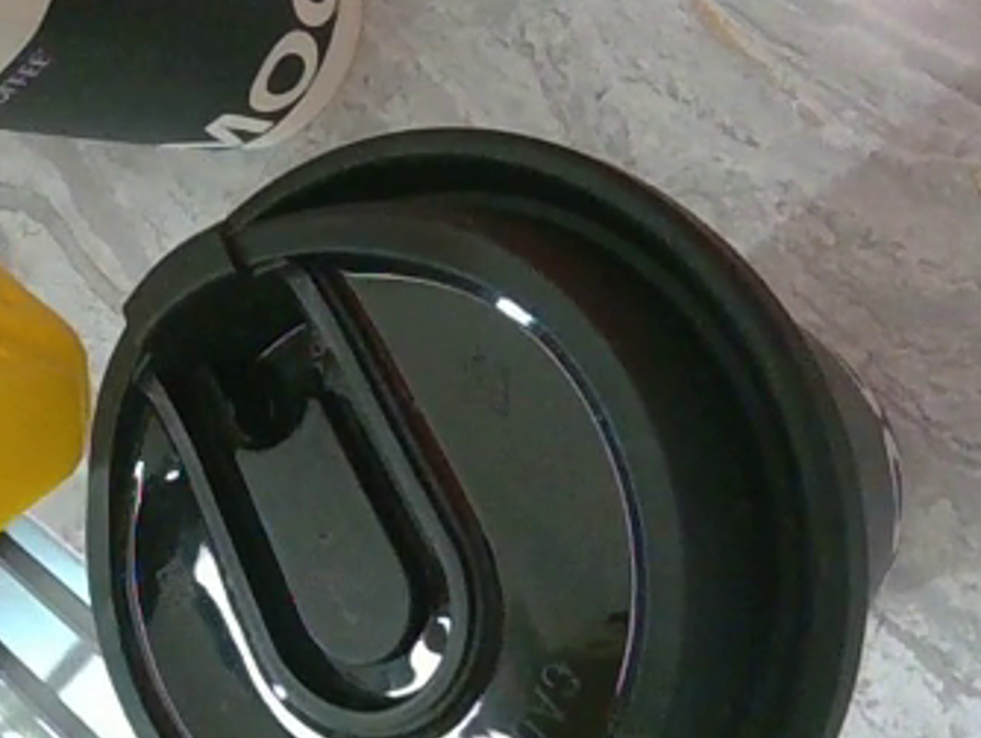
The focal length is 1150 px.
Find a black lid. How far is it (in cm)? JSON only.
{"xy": [471, 463], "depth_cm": 11.0}
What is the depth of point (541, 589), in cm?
10.6
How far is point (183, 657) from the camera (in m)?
0.130
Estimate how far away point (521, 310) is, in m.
0.105
